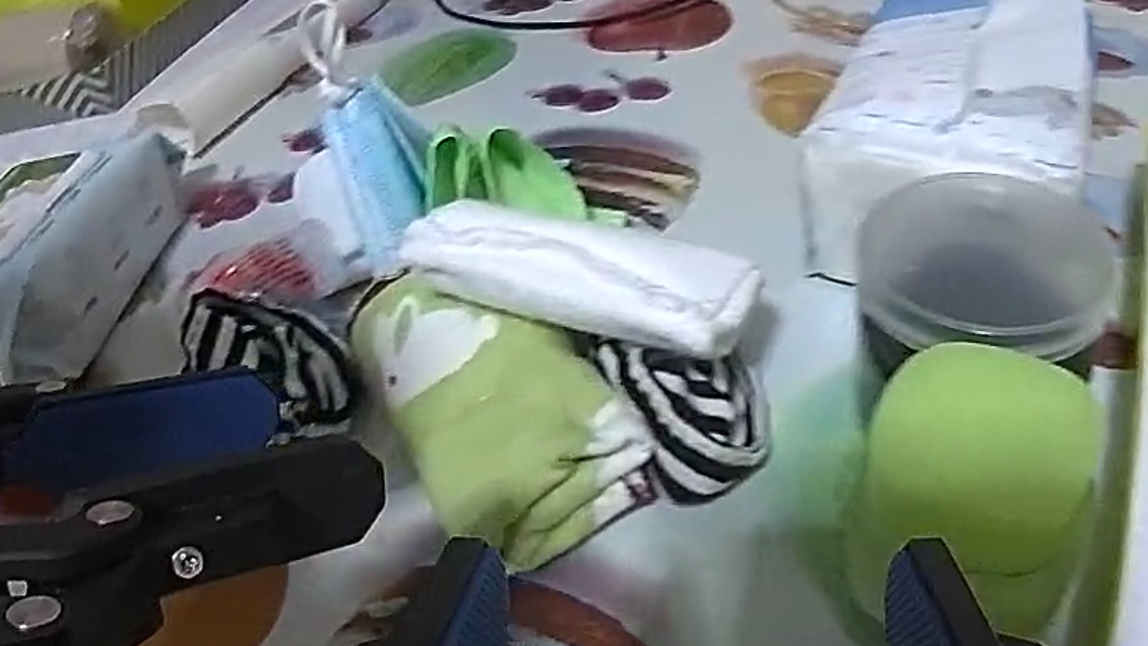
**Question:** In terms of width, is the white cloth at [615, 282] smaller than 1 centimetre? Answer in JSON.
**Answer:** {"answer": false}

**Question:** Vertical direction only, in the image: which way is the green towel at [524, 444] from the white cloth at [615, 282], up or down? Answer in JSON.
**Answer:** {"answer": "down"}

